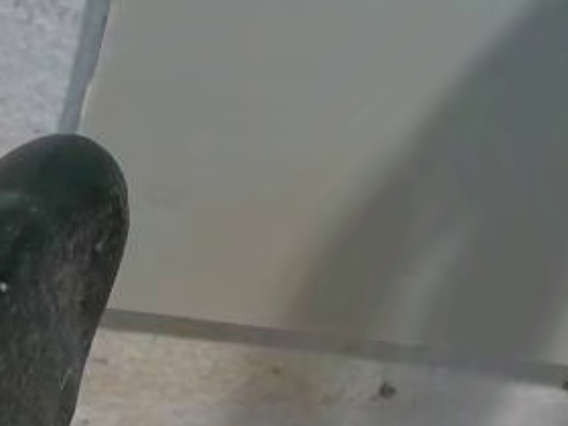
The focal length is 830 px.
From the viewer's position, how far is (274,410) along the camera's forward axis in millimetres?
220

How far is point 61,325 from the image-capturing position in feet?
0.277

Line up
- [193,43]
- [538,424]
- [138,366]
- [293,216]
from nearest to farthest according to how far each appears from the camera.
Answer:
[193,43]
[293,216]
[138,366]
[538,424]

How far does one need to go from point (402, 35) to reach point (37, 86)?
0.241ft

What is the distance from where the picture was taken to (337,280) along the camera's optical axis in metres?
0.197

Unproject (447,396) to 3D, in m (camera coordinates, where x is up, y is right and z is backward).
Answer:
(-0.049, 0.044, -0.226)

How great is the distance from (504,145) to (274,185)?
52 mm

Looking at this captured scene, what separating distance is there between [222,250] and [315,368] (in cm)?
4.5

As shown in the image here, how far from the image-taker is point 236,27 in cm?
15.9

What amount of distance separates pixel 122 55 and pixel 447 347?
112mm

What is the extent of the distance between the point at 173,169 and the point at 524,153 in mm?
78

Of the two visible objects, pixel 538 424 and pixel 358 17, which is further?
pixel 538 424

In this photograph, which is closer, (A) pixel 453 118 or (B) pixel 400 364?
(A) pixel 453 118

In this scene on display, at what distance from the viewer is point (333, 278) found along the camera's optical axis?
0.197m

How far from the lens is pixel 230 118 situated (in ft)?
0.557

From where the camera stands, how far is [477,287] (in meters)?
0.204

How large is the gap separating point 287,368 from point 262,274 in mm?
31

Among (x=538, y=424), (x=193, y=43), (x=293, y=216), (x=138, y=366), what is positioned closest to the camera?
(x=193, y=43)

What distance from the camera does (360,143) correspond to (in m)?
0.177

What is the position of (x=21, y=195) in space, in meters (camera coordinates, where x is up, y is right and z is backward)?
(0.002, -0.025, -0.080)

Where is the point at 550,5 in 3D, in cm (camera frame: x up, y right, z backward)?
(4.3, 5.5, -16.4)

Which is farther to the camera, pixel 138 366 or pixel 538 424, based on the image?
pixel 538 424

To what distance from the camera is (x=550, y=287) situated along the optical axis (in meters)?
0.207
